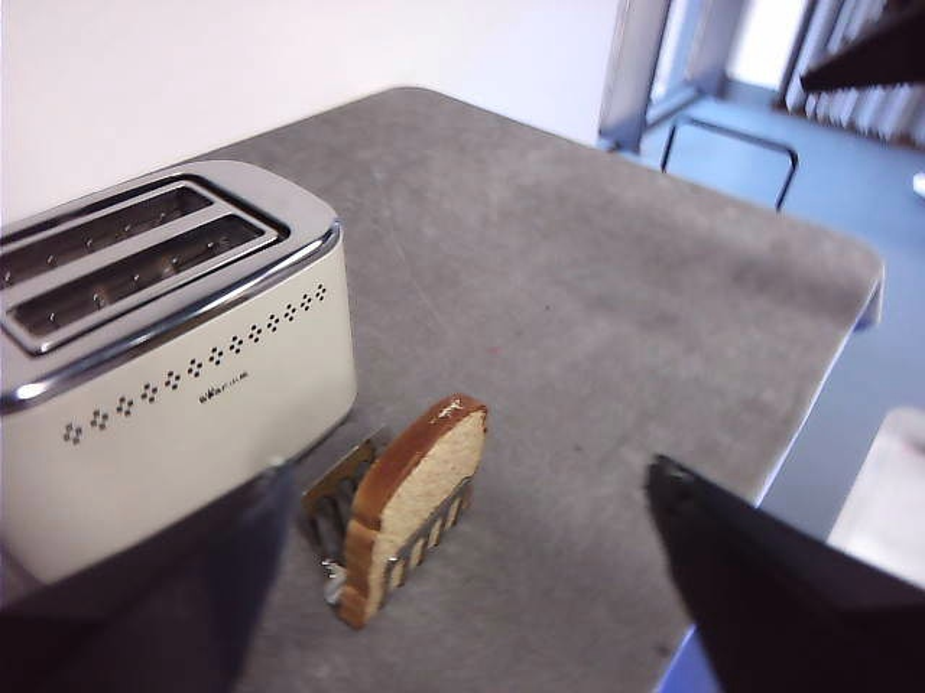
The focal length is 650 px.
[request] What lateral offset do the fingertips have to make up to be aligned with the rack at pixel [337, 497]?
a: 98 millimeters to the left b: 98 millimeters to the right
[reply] a
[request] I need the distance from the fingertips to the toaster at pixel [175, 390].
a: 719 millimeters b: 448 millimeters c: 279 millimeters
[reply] c
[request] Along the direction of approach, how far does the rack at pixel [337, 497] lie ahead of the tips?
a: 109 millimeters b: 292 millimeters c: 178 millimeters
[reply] b
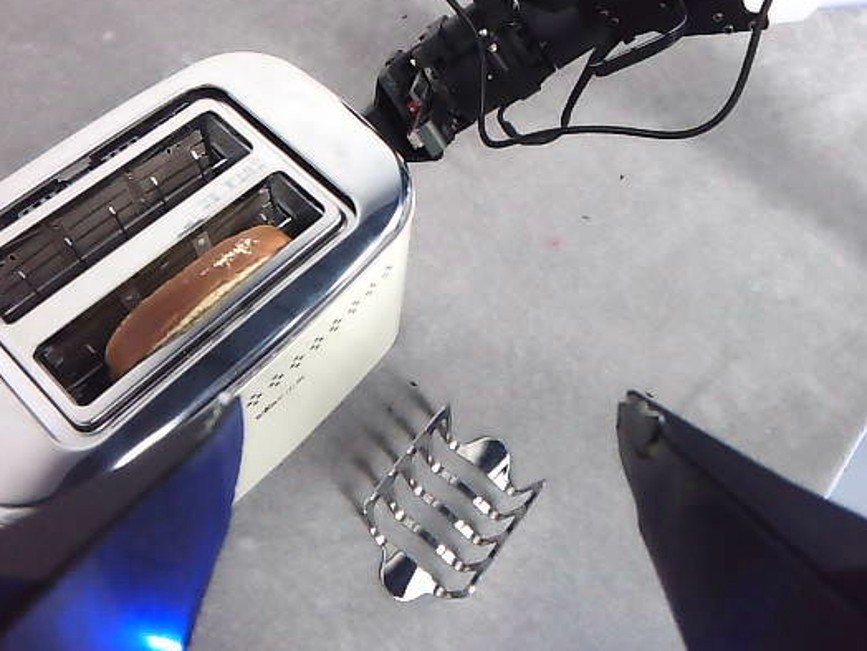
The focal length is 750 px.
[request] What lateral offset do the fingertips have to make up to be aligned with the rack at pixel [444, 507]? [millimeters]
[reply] 7 millimeters to the right
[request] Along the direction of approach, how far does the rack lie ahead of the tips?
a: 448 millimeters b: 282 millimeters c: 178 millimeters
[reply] b
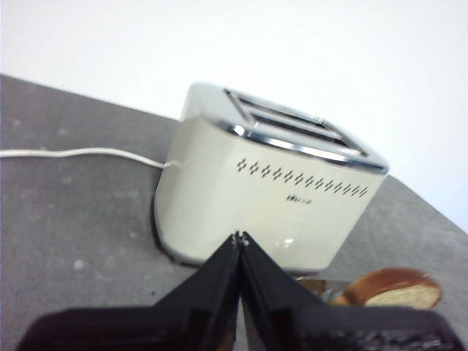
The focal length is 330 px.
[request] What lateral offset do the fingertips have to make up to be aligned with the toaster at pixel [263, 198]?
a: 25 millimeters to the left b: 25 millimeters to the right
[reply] b
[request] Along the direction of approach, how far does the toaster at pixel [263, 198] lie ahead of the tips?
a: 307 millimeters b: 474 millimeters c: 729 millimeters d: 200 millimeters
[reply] d
